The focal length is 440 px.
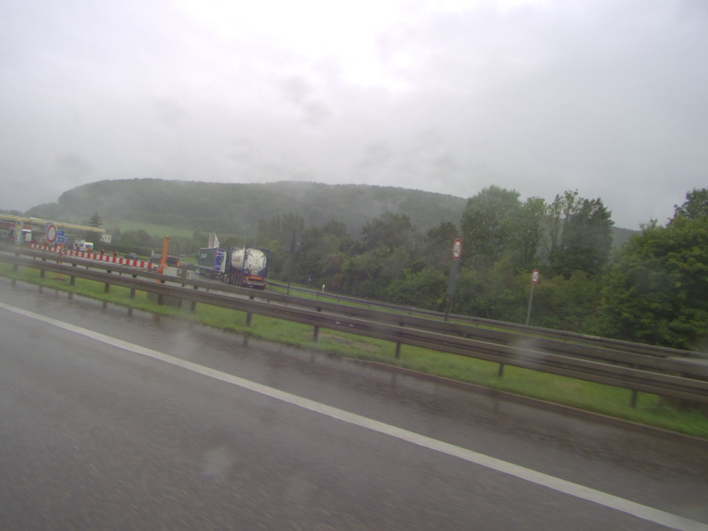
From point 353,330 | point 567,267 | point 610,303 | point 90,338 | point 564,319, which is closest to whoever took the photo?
point 90,338

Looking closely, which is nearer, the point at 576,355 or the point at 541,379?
the point at 576,355

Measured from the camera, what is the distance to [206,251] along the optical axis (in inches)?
2168

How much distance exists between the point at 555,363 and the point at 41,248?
19.6 m

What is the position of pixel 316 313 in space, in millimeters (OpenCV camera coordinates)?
(-835, 1008, 9503)

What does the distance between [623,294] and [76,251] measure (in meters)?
24.8

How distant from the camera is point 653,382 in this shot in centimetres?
679

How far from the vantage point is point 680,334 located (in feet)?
74.7

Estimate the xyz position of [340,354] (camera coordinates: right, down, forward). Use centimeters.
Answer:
(-29, 171, 867)

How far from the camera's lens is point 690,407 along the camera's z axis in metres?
7.27

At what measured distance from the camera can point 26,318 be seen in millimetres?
7873

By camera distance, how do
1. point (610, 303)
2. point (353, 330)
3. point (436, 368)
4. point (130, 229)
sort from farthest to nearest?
point (610, 303) > point (130, 229) > point (353, 330) > point (436, 368)

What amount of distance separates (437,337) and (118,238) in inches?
480

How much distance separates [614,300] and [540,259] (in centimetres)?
587

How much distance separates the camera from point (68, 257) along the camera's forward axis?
16.7 meters

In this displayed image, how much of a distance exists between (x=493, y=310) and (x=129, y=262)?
170ft

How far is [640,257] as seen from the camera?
73.3ft

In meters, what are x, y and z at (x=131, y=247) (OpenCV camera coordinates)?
(-7.59, -0.58, 14.50)

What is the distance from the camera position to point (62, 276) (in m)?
17.1

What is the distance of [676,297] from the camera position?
20802mm

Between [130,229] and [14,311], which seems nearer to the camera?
[14,311]

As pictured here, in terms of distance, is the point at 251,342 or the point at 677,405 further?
the point at 251,342

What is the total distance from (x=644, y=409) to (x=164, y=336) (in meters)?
8.24
